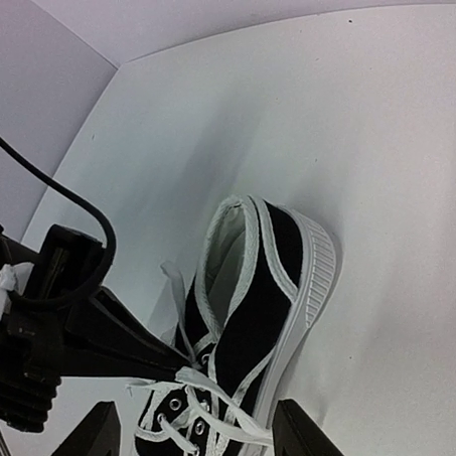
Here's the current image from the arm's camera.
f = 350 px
Q1. Is the shoe located at <271, 292> left or right of the robot hand? Return JSON.
A1. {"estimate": "right"}

Q2. how far in front of the tool tip is the shoe located at <271, 292>, along the approach
In cm, please. Return JSON.
A2. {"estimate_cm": 9.0}

